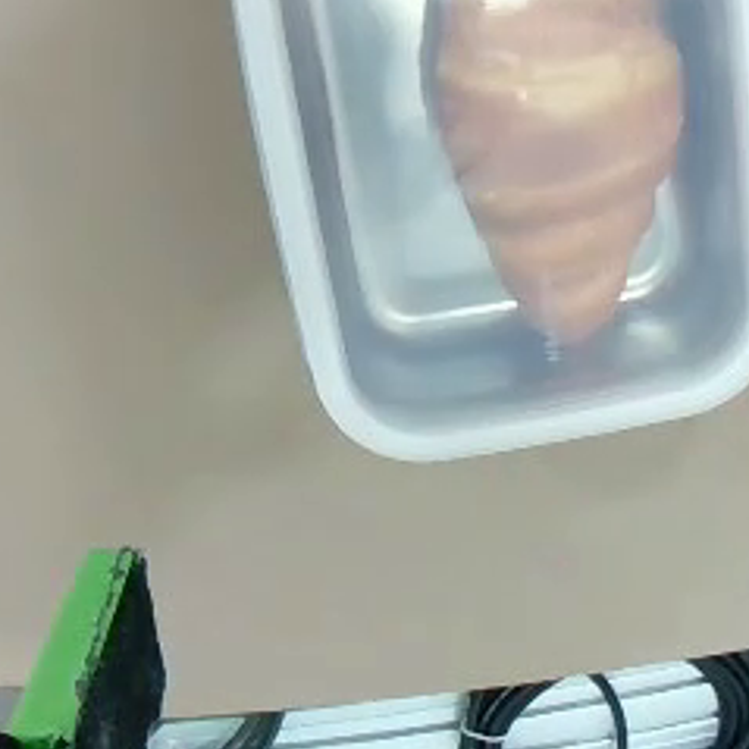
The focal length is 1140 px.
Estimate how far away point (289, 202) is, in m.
0.30
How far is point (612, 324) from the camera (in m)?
0.36
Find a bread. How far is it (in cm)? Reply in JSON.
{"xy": [546, 61], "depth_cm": 29.3}
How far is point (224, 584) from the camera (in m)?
0.40
